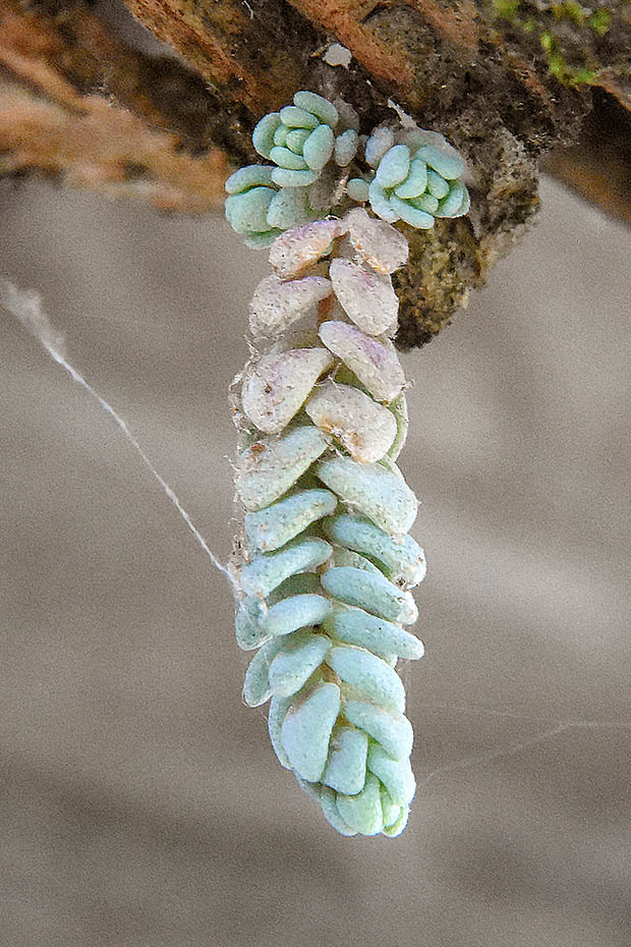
breadth of the rosette of leaves at (293, 168): 0.6 cm.
the cluster of small leaves at (340, 172) depth value: 8.6 cm.
the rosette of leaves at (293, 168) span: 1.0 cm.
the cluster of small leaves at (340, 172) len: 1.5 cm.
the plant attached to branch at (333, 448) size along longest axis: 4.5 cm.
